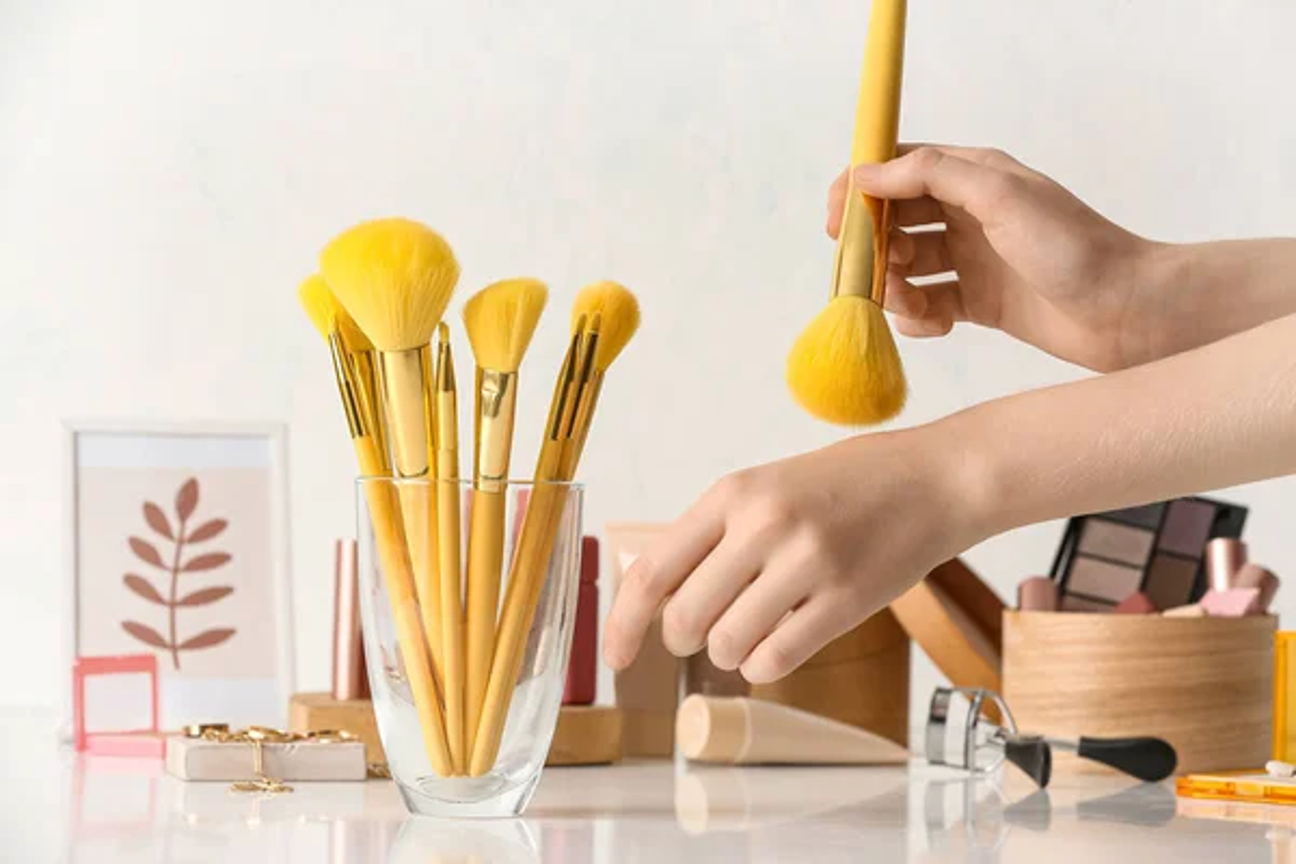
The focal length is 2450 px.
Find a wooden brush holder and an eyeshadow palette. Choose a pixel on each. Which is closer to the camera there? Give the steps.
Wooden brush holder: pixel (1145, 683), depth ≈ 109.9 cm
Eyeshadow palette: pixel (1141, 554), depth ≈ 121.4 cm
Depths: 109.9 < 121.4
Answer: wooden brush holder
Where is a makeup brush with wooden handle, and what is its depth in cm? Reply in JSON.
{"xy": [381, 523], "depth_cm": 86.7}
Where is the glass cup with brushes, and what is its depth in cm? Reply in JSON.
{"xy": [417, 508], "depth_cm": 86.3}
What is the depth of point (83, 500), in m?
1.219
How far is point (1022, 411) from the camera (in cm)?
71.4
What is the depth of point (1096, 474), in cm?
70.9
